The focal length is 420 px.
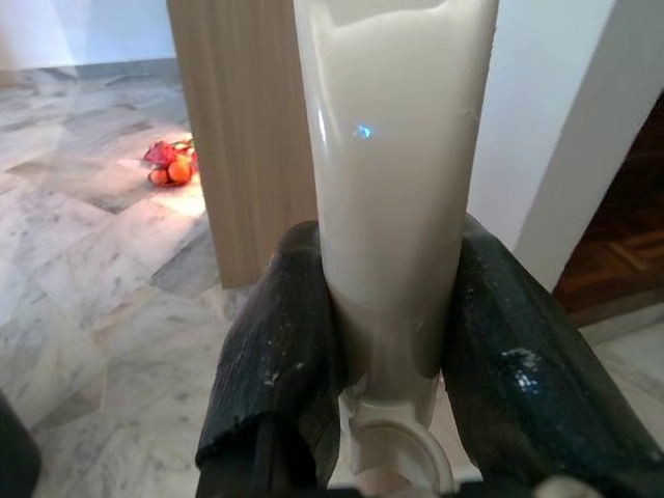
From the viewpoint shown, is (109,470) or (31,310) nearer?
(109,470)

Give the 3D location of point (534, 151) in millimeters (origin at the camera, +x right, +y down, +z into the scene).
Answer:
(287, -131, 599)

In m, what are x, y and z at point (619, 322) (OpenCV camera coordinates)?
(0.656, 0.179, 0.963)

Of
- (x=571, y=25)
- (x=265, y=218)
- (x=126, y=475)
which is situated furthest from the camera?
(x=265, y=218)

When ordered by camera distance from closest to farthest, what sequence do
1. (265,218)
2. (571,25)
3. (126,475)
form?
(571,25) → (126,475) → (265,218)

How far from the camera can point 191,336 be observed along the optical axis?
1.017 m

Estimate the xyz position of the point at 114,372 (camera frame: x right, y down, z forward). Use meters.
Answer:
(-0.486, 0.288, 0.936)

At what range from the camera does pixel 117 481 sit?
78.5 centimetres

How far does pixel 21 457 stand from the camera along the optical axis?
76.0 cm

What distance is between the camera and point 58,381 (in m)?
0.919

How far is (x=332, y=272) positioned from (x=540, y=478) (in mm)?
56

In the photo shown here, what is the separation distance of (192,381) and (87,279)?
489mm

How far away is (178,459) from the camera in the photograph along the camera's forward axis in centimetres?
80.7

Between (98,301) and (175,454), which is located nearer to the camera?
(175,454)

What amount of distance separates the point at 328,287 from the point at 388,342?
1.3 centimetres

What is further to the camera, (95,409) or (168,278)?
(168,278)

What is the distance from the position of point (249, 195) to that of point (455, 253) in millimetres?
937

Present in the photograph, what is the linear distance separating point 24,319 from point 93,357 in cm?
25.0

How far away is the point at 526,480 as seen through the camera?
0.079m

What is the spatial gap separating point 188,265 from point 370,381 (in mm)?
1226

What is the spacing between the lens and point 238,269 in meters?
1.106

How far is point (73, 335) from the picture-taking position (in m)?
1.013

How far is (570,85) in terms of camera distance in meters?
0.521
